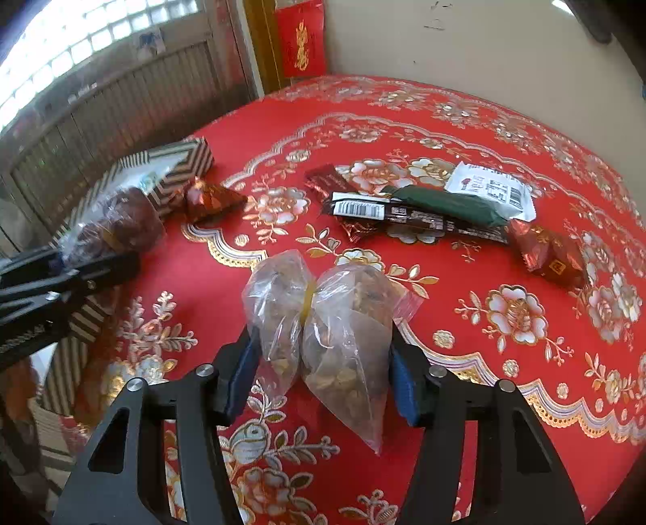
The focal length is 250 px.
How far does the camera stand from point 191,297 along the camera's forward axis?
0.155 m

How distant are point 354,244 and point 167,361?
14.6 cm

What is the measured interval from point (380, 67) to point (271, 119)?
1.238ft

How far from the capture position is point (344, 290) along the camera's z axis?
0.096 metres

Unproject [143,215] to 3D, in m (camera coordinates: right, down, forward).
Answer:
(-0.107, -0.030, 0.120)

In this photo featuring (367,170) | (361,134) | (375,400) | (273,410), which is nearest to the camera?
(375,400)

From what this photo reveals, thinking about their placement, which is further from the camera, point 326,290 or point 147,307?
point 147,307

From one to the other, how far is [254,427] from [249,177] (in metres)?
0.218

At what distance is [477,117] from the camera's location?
0.297 meters

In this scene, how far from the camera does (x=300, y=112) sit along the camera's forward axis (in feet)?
1.120

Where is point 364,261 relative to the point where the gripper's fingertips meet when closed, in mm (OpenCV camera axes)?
(27, -39, 28)

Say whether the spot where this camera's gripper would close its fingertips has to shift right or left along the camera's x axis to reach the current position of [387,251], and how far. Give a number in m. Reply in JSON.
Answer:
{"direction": "right", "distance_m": 0.043}

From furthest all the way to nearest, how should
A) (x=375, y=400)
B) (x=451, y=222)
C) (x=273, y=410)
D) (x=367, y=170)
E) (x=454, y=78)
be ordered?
(x=454, y=78) > (x=367, y=170) > (x=451, y=222) > (x=273, y=410) > (x=375, y=400)

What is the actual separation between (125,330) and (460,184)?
11.68 inches

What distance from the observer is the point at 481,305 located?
126 mm

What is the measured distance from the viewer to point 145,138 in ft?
1.455

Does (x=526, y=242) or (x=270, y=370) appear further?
(x=526, y=242)

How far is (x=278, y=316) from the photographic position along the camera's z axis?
3.76 inches

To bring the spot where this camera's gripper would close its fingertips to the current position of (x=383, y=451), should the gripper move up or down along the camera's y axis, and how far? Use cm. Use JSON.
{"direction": "down", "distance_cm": 5.2}

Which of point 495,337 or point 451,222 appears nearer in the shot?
point 495,337

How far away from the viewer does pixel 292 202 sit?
0.199 m

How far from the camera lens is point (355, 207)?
6.23 inches

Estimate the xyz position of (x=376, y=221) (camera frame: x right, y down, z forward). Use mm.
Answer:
(38, -29, 163)

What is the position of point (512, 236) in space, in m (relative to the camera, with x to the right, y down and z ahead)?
(0.140, -0.021, 0.140)

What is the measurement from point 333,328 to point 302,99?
450 mm

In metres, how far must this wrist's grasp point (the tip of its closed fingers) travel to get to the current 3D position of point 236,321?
0.053

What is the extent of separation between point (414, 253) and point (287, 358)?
107 millimetres
